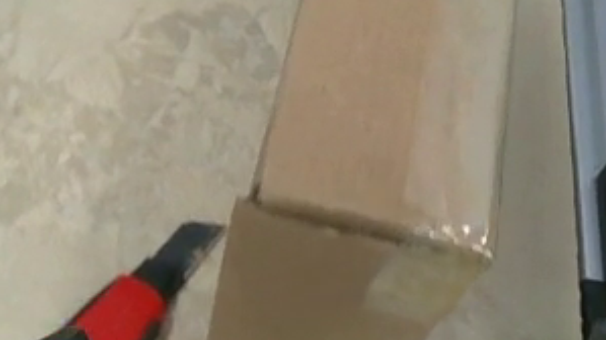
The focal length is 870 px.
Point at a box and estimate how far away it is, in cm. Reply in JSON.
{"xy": [357, 249], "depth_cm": 21.4}
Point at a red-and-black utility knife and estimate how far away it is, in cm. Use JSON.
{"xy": [118, 318], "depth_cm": 35.0}
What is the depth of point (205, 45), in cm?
45.5
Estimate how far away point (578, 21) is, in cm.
52.9
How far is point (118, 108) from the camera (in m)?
0.422
